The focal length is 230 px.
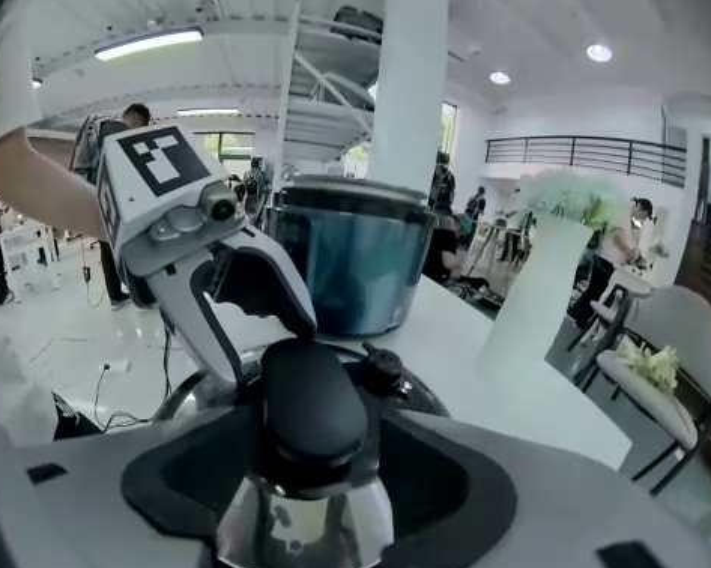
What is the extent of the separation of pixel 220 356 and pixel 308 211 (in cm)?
18.9

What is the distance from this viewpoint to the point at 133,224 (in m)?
0.092

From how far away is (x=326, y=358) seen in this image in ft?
0.444

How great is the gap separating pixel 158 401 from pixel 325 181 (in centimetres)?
130.1

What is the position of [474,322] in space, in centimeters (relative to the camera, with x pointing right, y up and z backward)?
(26.9, -8.2, -49.3)

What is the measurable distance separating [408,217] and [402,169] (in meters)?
0.840

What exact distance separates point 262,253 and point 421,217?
7.71 inches

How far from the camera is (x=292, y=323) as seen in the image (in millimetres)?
184

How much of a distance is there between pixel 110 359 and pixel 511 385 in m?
1.860

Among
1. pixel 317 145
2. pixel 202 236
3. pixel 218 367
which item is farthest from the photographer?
pixel 317 145

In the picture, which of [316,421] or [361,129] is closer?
[316,421]

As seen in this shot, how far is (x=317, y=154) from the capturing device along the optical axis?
2.236 m

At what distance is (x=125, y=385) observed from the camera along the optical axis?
77.5 cm

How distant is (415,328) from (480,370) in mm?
134

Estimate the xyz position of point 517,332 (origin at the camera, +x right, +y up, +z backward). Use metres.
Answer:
(0.233, -0.064, -0.294)

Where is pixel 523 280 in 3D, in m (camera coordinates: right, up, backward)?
(0.240, 0.009, -0.296)

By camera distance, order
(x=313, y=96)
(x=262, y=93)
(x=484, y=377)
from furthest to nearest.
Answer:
(x=262, y=93) → (x=313, y=96) → (x=484, y=377)

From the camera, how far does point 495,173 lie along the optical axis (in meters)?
5.976

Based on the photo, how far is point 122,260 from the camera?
10.5 cm

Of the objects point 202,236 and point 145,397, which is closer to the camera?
point 202,236

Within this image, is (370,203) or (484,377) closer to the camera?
(370,203)

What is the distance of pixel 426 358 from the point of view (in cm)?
33.7

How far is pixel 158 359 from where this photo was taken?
1.036 m
